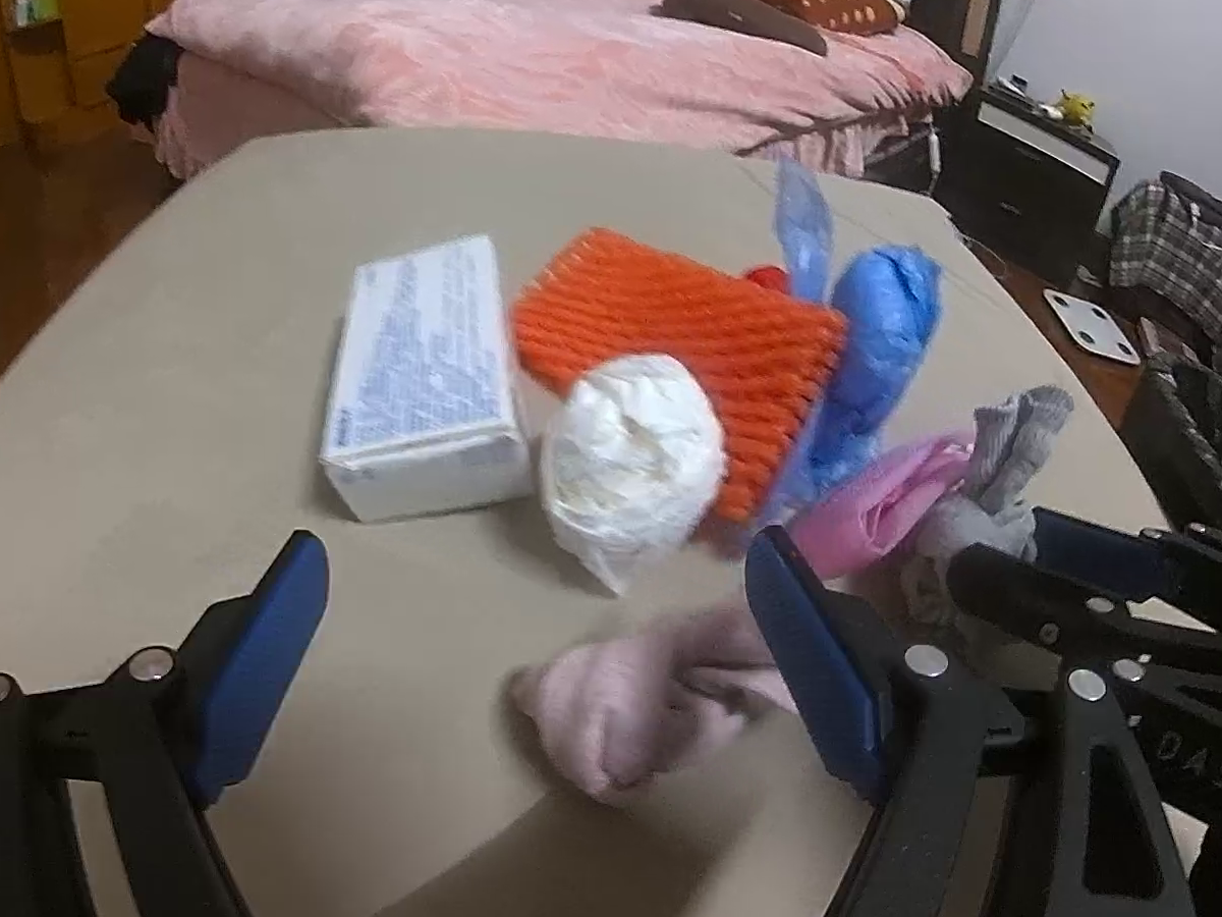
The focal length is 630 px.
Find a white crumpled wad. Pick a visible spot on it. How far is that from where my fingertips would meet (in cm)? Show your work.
Where the fingertips would meet: pixel (535, 529), depth ≈ 13.1 cm
White crumpled wad: pixel (629, 467), depth ≈ 15.2 cm
Ahead = object depth - fingertip depth = 15.2 - 13.1 = 2.1 cm
Right of the fingertips ≈ 2.3 cm
Down from the fingertips ≈ -1.0 cm
Distance = √(ahead² + right² + down²) = √(2.1² + 2.3² + (-1.0)²) = 3.3 cm
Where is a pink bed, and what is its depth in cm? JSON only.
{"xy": [538, 49], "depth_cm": 63.8}
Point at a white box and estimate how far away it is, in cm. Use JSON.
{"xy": [426, 375], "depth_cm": 18.4}
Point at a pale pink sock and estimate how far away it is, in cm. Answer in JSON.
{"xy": [640, 711], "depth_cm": 11.5}
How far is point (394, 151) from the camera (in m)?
0.424
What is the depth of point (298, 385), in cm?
23.1
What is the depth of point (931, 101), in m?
1.327
